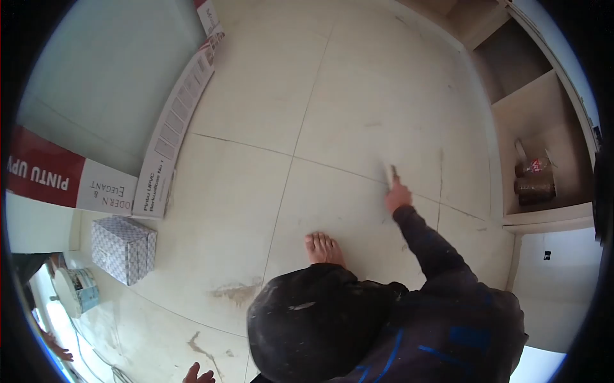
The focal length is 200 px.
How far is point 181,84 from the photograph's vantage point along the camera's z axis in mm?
416

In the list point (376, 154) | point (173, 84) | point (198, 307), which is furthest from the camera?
point (376, 154)

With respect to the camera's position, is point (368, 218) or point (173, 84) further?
point (368, 218)

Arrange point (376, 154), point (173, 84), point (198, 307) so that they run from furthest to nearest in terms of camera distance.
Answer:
point (376, 154) → point (198, 307) → point (173, 84)

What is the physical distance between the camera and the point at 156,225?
48.3 cm

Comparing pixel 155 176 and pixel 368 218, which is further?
pixel 368 218

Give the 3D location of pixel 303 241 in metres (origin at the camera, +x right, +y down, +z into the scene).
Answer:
(-0.013, 0.131, 0.550)

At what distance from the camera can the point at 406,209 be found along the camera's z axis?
463mm

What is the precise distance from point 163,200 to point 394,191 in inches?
27.11

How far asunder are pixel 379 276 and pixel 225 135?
67.1 cm

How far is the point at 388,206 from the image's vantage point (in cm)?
52.8

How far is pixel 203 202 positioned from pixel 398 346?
0.578m

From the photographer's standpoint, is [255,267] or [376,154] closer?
[255,267]

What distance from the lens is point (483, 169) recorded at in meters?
0.764

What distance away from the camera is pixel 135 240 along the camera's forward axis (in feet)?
1.196

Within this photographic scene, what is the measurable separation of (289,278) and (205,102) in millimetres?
645

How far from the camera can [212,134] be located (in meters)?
0.563

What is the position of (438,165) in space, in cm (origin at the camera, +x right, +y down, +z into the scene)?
(54.7, -13.0, 68.8)

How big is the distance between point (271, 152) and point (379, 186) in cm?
36.3

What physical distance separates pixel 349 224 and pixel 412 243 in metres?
0.207

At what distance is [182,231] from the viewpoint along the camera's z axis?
0.510m

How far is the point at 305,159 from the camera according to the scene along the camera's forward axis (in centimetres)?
59.6

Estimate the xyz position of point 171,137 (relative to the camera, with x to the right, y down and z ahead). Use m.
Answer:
(-0.396, -0.169, 0.450)
